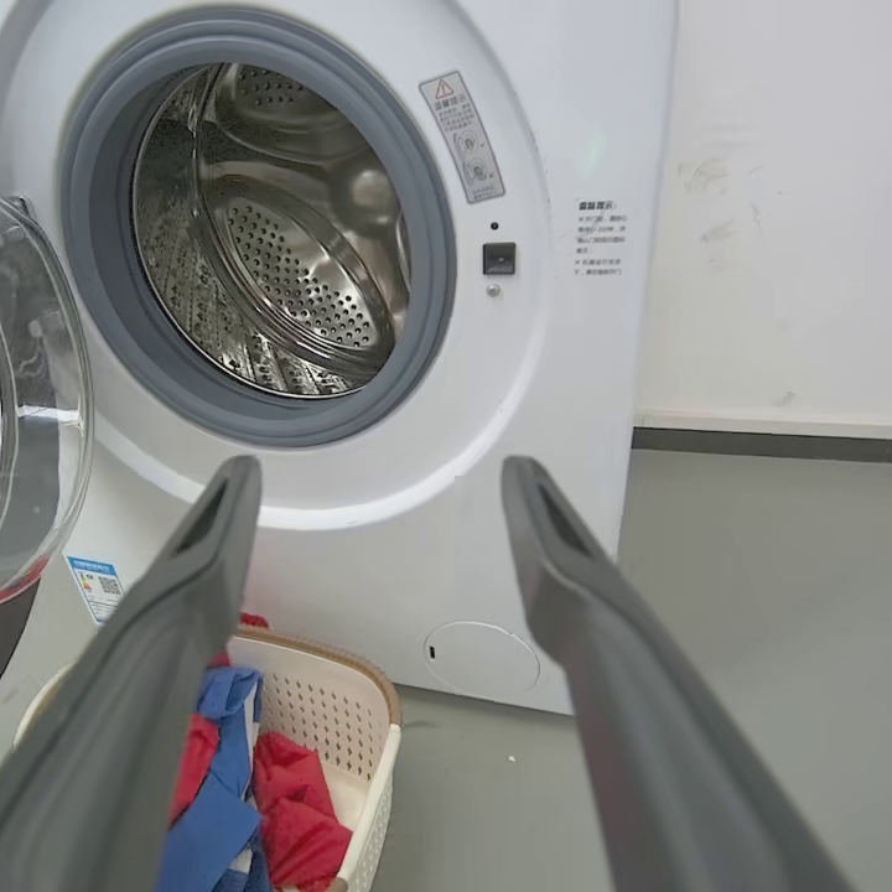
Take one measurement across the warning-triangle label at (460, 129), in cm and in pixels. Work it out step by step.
Actual size ≈ 8.2 cm
Edge pixels: (438, 77), (491, 198)
Apparent size = sqrt((491 - 438)^2 + (198 - 77)^2) = 132 px
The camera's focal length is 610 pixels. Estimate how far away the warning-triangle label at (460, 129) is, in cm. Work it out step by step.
Depth = focal length * actual size / apparent size = 610 * 8.2 / 132 = 37.9 cm
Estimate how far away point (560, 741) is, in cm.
62.1
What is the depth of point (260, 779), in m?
0.551
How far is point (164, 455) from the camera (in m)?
0.623
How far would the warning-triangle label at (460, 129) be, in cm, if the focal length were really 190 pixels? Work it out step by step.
Depth = focal length * actual size / apparent size = 190 * 8.2 / 132 = 11.8 cm
